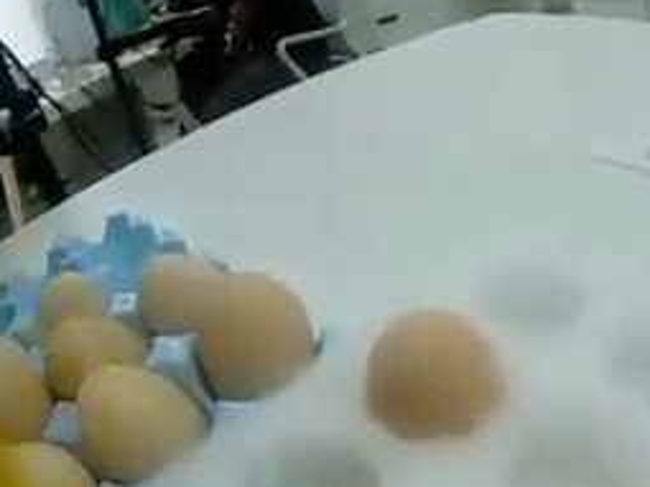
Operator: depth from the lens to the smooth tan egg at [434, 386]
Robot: approximately 0.144 meters
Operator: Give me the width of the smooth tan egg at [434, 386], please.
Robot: approximately 0.040 meters
